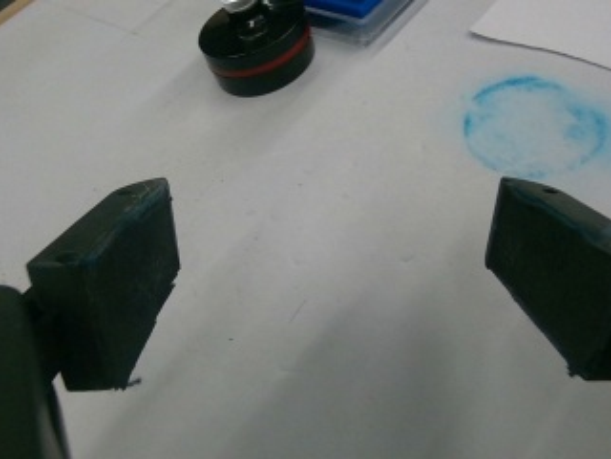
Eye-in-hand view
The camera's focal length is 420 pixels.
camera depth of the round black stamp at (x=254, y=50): 7.1 inches
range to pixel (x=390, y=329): 4.8 inches
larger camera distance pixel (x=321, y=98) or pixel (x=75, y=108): Pixel (x=75, y=108)
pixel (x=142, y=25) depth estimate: 10.6 inches
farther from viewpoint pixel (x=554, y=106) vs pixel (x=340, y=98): Pixel (x=340, y=98)
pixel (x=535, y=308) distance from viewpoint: 3.4 inches
